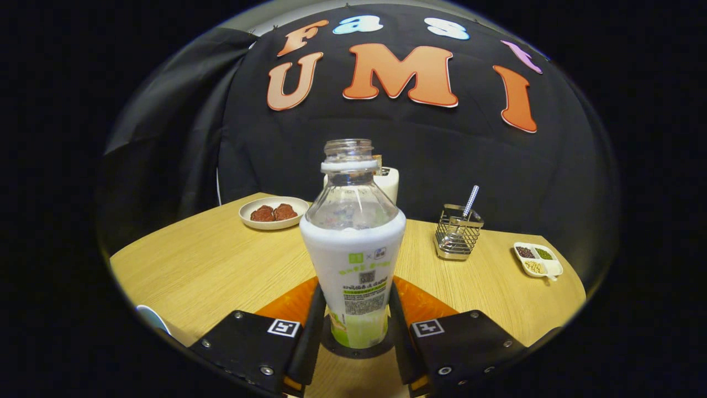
Q: Relative to the camera, is the point at column 272, row 310 farther off than the point at column 238, row 236? Write 1 for yes and 0 for no.
A: 0
Q: How far is the point at column 472, row 138 to the point at column 288, row 134?
A: 0.601 meters.
Q: Are the camera and the point at column 386, row 264 less than 0.2 meters apart? Write 1 for yes and 0 for no.
A: 1
